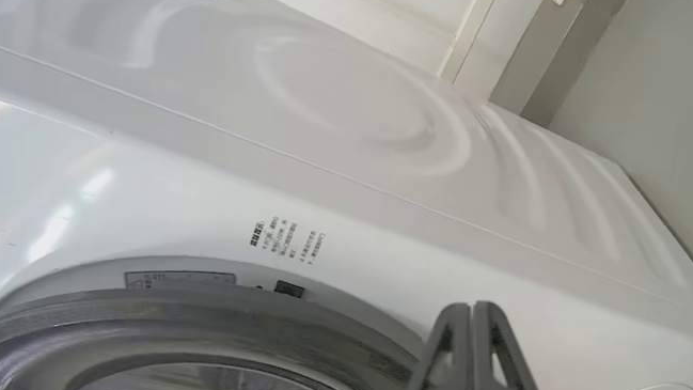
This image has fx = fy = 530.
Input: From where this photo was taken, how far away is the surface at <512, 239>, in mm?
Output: 438mm
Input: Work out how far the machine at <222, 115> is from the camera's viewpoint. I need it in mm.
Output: 443mm
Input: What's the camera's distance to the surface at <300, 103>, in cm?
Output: 52cm
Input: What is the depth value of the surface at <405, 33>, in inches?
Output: 50in
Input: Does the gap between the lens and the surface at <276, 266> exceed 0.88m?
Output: No
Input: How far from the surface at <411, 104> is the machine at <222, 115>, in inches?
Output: 10in
